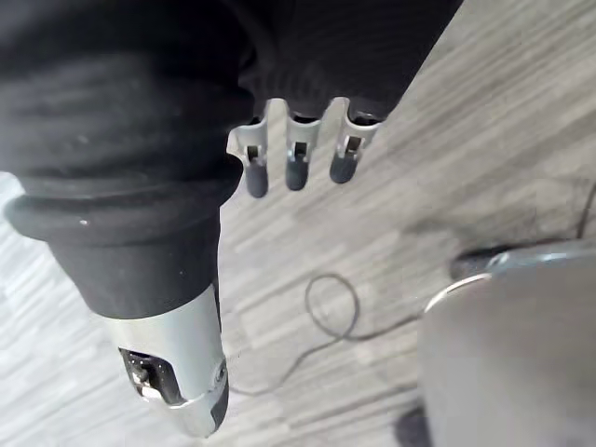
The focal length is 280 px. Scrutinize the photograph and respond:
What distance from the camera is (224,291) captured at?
69.1cm

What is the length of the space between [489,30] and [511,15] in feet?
0.126

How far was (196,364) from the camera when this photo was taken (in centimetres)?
8.9

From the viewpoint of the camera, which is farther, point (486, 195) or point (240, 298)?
point (240, 298)

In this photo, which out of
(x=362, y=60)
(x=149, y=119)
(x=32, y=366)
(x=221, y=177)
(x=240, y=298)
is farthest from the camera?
(x=32, y=366)

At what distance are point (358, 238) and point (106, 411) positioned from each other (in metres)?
0.948

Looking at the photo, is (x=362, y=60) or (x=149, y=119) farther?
(x=362, y=60)

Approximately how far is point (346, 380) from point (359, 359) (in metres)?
0.052

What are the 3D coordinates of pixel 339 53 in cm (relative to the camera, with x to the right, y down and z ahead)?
(1.5, -5.5, 8.5)

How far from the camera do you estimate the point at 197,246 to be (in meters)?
0.075

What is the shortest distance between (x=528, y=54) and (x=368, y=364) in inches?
23.60

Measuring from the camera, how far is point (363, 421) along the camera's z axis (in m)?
0.547

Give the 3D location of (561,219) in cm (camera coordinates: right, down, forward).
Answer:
(42.4, -2.4, 43.6)

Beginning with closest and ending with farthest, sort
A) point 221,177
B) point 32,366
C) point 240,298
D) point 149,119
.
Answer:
1. point 149,119
2. point 221,177
3. point 240,298
4. point 32,366

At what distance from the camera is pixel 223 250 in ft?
2.271

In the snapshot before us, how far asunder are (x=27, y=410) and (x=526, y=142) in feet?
5.859

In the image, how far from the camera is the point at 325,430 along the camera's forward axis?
580 mm

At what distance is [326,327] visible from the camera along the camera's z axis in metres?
0.582

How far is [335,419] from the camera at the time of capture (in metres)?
0.571

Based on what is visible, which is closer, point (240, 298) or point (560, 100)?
point (560, 100)

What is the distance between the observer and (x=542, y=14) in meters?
0.438

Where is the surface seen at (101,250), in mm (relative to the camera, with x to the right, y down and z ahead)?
(-40, 3, 60)

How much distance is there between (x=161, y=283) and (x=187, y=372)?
3.5cm
